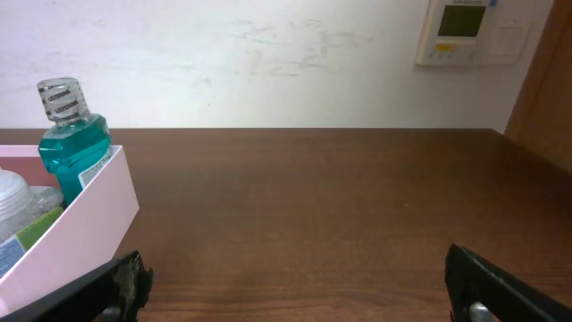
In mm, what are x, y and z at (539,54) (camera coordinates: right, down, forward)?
(530, -220, 595)

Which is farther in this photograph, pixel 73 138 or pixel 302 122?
pixel 302 122

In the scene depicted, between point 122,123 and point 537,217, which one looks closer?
point 537,217

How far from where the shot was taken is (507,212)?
40.2 centimetres

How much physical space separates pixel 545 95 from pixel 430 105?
0.228 meters

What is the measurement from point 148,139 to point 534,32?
2.604 feet

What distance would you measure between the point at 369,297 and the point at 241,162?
0.972 feet

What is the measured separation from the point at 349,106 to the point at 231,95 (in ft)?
0.817

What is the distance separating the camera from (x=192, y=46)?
0.542m

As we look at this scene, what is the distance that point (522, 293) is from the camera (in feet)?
0.202

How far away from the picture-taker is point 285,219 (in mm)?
372

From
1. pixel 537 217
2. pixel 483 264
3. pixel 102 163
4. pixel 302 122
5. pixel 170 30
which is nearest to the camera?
pixel 483 264

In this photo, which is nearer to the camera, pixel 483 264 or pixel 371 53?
pixel 483 264

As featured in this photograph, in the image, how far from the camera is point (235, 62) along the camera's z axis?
561mm

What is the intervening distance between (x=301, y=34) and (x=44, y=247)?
497mm

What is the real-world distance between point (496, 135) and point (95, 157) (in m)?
0.760

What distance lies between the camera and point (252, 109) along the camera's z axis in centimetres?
61.1

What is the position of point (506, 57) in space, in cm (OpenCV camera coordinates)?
(46.1, -21.2, 59.3)

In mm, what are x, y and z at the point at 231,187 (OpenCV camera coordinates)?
(-77, 40, 430)

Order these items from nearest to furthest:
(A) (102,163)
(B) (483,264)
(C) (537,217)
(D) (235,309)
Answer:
(B) (483,264) → (D) (235,309) → (A) (102,163) → (C) (537,217)

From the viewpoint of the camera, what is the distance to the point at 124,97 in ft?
1.896

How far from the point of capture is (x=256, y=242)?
1.095 ft

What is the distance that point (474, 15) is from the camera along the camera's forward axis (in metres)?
0.541
